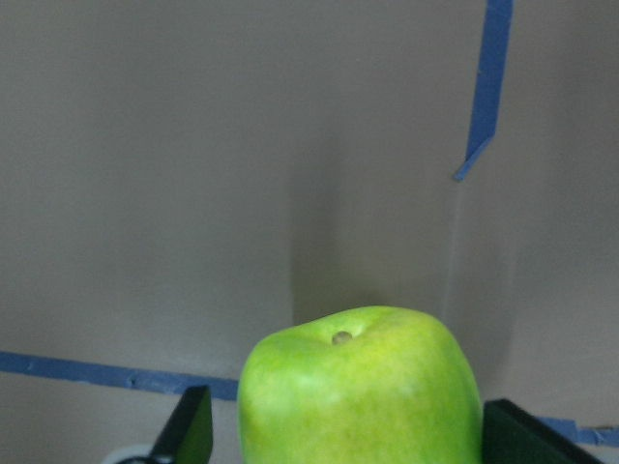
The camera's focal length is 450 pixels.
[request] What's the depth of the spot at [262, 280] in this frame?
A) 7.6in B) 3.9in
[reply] A
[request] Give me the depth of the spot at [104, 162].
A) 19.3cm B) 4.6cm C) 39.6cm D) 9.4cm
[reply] A
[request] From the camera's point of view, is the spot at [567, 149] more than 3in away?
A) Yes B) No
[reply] A
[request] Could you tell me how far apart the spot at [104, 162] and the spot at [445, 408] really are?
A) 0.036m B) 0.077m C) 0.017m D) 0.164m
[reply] D
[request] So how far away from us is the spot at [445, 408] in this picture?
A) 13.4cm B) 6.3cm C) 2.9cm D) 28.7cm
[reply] A
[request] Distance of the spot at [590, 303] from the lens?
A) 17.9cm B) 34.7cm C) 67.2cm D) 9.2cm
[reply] A
